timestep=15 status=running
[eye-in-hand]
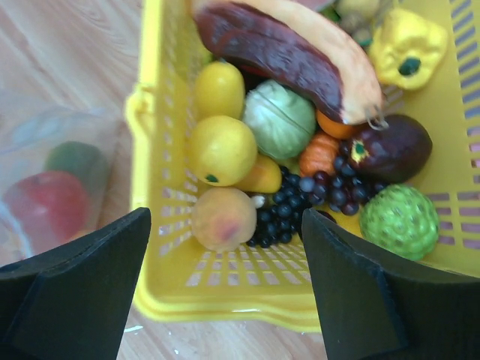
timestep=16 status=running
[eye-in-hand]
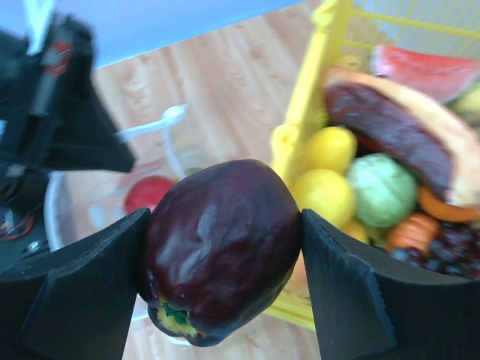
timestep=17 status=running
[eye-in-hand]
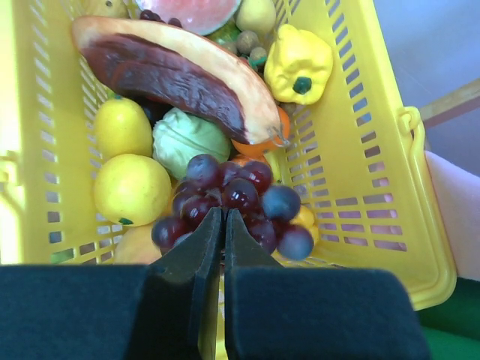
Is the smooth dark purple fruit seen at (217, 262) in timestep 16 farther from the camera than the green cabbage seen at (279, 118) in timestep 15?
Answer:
no
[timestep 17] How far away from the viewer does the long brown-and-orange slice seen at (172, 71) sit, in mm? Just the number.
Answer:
314
